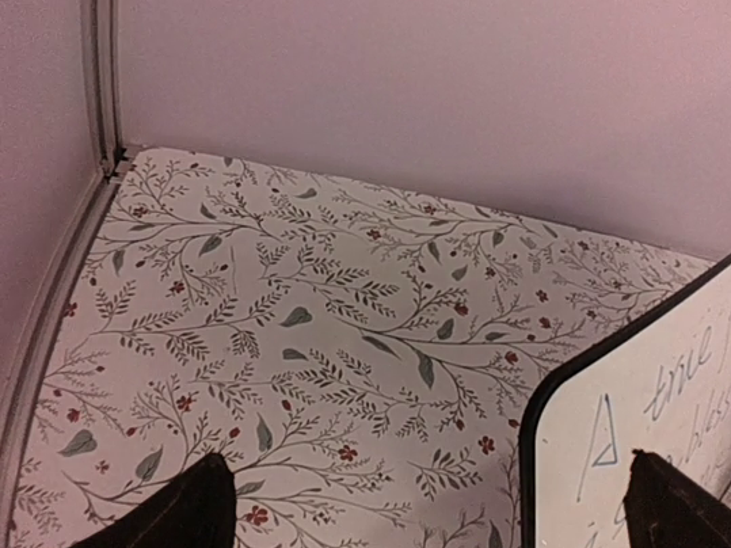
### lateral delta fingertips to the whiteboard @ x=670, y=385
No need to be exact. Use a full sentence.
The left/right gap between the gripper fingers and the whiteboard measures 148 millimetres right.

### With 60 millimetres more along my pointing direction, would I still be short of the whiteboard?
Yes

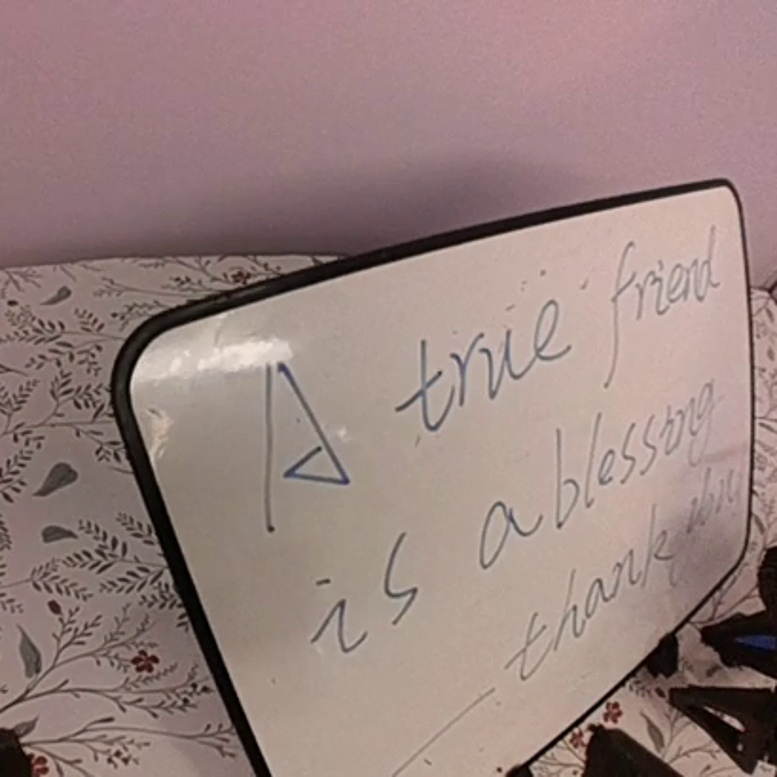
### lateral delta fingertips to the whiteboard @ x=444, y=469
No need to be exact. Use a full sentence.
The left/right gap between the gripper fingers and the whiteboard measures 55 millimetres right.

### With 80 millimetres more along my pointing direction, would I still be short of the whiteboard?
Yes

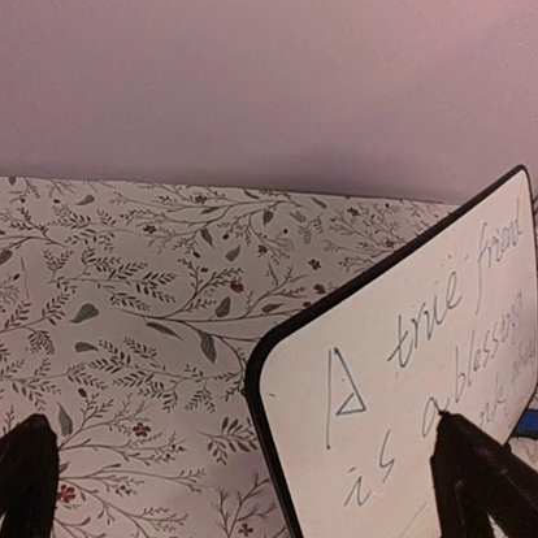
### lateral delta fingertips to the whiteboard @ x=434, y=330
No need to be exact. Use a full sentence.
The left/right gap between the gripper fingers and the whiteboard measures 132 millimetres right.

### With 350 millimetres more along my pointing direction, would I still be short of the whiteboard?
No

